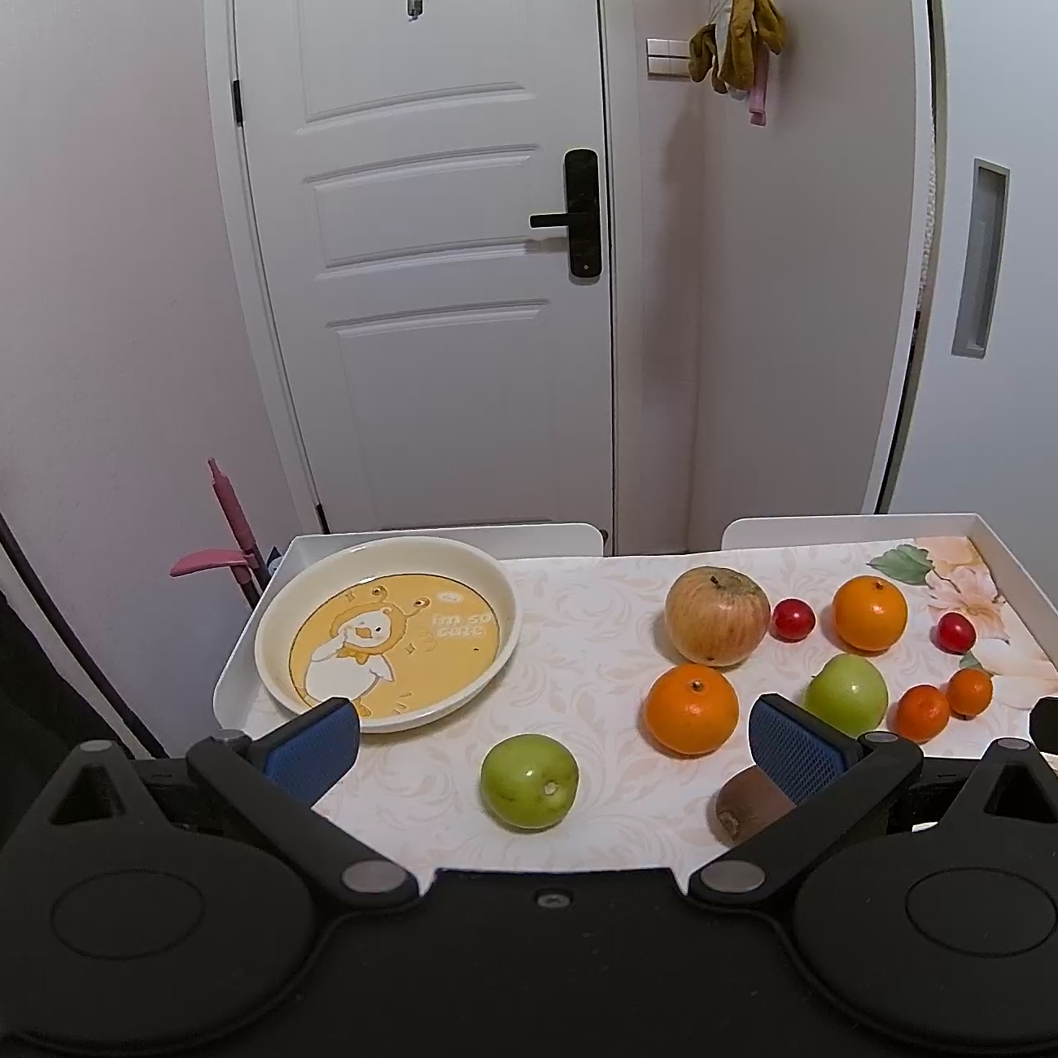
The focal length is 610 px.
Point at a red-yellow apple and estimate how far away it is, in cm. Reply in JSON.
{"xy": [715, 615], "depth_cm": 38.6}
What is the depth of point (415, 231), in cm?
109.7
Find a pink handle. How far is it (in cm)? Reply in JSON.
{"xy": [233, 520], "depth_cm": 60.1}
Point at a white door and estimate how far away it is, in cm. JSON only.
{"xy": [433, 269], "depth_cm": 114.9}
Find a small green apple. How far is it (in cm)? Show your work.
Pixel: (528, 782)
Edges: (478, 783), (578, 783)
Apparent size = 578 - 478 = 100 px
Actual size ≈ 5.5 cm
Depth = focal length · actual size / apparent size = 610 · 5.5 / 100 = 33.5 cm
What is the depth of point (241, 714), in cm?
38.1
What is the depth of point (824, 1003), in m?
0.041
